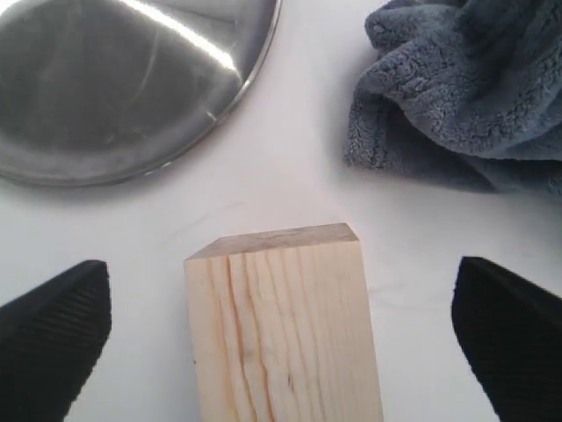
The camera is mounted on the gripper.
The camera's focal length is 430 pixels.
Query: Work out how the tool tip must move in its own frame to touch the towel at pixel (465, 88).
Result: right: 3.2 in, up: 1.8 in and forward: 3.8 in
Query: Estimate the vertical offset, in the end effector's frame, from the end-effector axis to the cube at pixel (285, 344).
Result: down: 2.1 in
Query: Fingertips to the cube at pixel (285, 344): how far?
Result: around 2.8 in
